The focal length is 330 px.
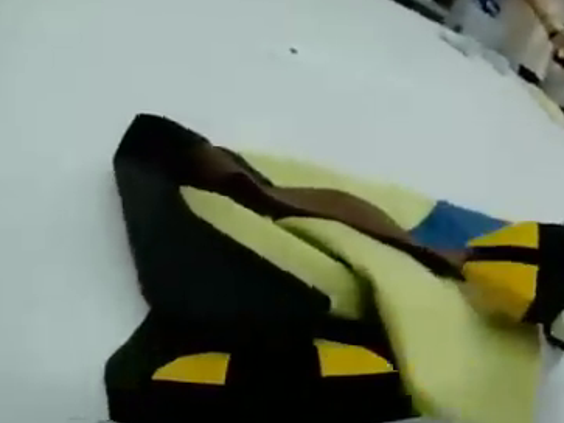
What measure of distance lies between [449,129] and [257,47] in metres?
0.238

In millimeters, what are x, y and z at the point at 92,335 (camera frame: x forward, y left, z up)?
(114, 78, -53)

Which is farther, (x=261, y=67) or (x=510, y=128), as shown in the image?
(x=510, y=128)

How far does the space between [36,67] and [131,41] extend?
3.50 inches

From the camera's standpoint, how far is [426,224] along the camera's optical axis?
0.658 ft

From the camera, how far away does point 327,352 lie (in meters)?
0.094

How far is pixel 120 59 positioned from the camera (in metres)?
0.220

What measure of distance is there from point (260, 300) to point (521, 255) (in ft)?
0.481

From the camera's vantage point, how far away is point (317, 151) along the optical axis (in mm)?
231

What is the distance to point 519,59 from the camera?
1082 millimetres

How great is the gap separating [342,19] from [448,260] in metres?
0.452

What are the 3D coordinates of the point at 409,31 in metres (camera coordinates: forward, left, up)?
(0.598, -0.279, 0.382)

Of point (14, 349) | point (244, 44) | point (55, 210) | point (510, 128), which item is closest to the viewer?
point (14, 349)

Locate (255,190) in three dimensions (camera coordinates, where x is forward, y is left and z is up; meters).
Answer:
(0.138, 0.011, 0.009)

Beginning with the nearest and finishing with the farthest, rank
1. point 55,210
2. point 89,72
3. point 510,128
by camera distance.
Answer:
1. point 55,210
2. point 89,72
3. point 510,128

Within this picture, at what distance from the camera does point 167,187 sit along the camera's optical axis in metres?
0.136

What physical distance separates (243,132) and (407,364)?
0.170 meters

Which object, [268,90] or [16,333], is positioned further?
[268,90]

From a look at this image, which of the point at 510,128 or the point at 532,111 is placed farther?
the point at 532,111

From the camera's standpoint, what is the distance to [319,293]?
0.122 metres

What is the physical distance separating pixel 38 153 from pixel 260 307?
0.152 m

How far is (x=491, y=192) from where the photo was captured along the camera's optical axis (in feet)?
0.987

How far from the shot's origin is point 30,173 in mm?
142
